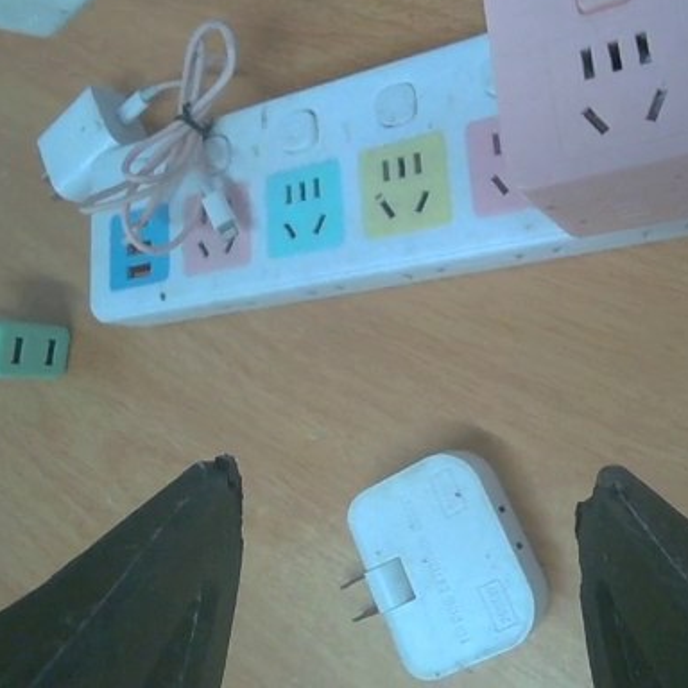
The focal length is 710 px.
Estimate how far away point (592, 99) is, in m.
0.163
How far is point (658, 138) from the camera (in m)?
0.155
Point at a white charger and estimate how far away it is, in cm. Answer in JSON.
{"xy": [454, 576], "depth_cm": 23.1}
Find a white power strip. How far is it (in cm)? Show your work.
Pixel: (366, 185)
Opposite edges: (446, 46), (503, 265)
Span in the image = sqrt((503 - 446)**2 + (265 - 46)**2) = 226 px
Physical span ~ 8.0 cm
Distance from the camera = focal length * physical span / span in the image = 710 * 8.0 / 226 = 25.1 cm
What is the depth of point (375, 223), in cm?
25.0
